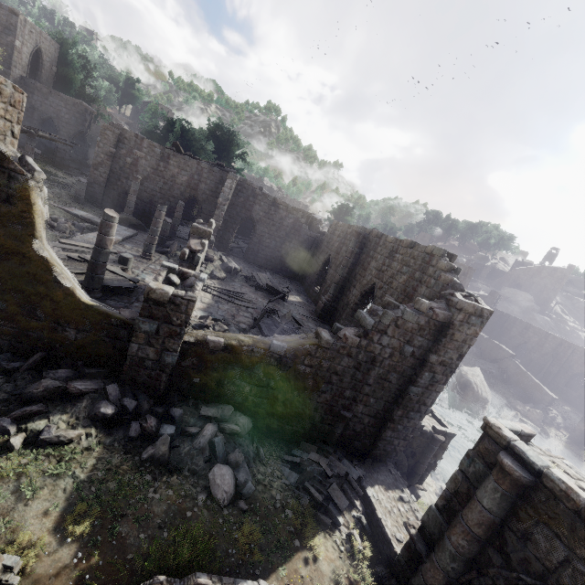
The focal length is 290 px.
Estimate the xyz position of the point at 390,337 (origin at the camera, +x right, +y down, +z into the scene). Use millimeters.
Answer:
(3514, 1618, 10461)

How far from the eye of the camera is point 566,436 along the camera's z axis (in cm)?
2908

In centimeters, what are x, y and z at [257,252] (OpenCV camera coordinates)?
(-343, -387, 2848)

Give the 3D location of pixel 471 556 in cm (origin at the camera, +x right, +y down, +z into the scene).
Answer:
(399, 590, 654)

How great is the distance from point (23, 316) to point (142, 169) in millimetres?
20433

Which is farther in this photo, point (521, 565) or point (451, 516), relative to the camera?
point (451, 516)

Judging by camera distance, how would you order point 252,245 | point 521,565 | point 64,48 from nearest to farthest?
point 521,565 < point 252,245 < point 64,48

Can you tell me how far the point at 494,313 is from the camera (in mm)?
48594

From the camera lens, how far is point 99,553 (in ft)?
18.4

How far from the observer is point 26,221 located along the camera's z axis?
7391 millimetres

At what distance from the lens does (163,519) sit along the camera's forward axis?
6.68 m

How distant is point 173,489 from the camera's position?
7336mm

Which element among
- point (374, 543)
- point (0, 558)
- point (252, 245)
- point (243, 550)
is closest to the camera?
point (0, 558)

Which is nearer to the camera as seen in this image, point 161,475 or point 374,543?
point 161,475

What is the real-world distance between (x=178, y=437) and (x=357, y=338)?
640cm

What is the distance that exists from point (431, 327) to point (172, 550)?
9.66 m

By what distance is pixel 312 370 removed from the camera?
34.0 feet

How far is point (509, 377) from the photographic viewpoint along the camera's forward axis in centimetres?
3638

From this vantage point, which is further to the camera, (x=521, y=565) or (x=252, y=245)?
(x=252, y=245)

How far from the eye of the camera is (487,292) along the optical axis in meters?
73.4

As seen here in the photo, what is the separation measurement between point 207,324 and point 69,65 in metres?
37.6

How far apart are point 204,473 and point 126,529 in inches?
84.5

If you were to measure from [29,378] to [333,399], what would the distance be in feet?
30.6
